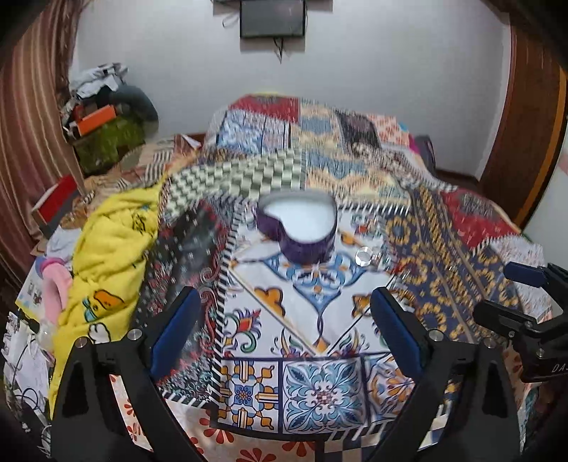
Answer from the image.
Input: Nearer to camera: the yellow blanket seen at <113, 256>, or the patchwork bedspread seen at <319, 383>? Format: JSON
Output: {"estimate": "patchwork bedspread"}
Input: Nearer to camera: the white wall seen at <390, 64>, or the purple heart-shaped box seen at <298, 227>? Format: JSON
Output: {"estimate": "purple heart-shaped box"}
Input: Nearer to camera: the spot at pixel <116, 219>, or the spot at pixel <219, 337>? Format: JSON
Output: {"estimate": "spot at pixel <219, 337>"}
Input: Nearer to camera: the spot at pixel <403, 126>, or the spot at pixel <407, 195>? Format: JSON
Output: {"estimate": "spot at pixel <407, 195>"}
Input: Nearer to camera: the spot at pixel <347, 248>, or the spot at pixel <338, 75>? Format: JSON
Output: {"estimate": "spot at pixel <347, 248>"}
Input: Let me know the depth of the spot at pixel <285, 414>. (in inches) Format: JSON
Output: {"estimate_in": 4.9}
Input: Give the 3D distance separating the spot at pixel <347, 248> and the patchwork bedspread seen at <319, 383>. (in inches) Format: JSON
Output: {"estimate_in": 6.3}
